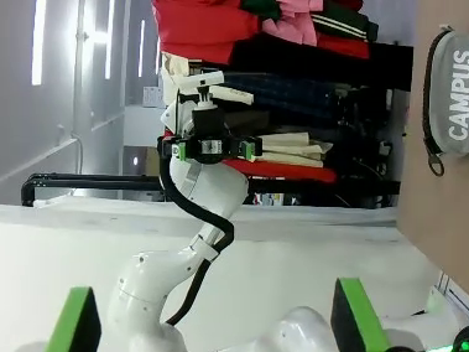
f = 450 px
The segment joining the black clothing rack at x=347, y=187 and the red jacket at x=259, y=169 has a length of 537 mm.
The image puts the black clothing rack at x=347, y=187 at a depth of 2210 mm.
